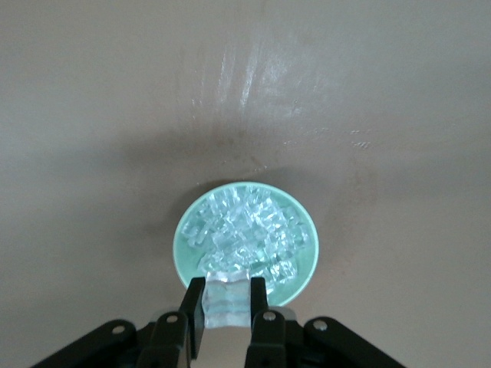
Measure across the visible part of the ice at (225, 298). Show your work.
True size ≈ 2.6 cm
Opposite edges: (224, 272), (227, 325)
Size in pixels = √((227 - 224)² + (325 - 272)²) = 53 px
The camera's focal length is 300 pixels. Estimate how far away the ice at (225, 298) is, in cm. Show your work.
Distance from the camera = focal length × true size / size in pixels = 300 × 2.6 / 53 = 14.7 cm
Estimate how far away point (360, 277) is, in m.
0.342
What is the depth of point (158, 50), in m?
0.279
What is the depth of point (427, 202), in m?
0.321
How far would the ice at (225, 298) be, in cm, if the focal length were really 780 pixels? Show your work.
Distance from the camera = focal length × true size / size in pixels = 780 × 2.6 / 53 = 38.3 cm
